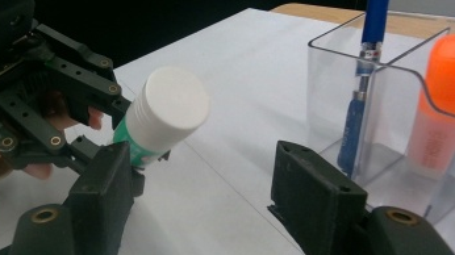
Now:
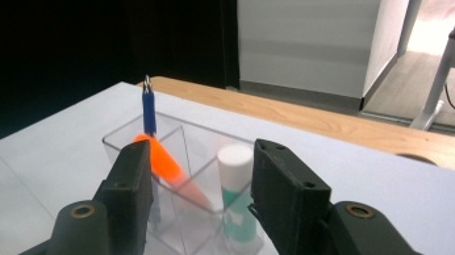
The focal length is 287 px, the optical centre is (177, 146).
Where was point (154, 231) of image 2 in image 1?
hidden
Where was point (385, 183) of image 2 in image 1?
out of view
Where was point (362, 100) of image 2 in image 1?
out of view
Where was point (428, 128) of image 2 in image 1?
out of view
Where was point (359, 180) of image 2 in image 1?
out of view
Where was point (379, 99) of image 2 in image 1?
out of view
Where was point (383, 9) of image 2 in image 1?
out of view
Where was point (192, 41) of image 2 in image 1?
out of view
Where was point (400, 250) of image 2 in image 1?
on the gripper
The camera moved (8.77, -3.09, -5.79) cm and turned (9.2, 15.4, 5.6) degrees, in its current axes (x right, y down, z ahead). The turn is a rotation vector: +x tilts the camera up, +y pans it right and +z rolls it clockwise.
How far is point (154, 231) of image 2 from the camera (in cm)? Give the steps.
Match in image 1: hidden, so can't triangulate
Depth by eye ~ 27.4 cm
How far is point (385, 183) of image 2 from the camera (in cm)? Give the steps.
Match in image 1: out of view, so can't triangulate
Depth by eye ~ 28.2 cm
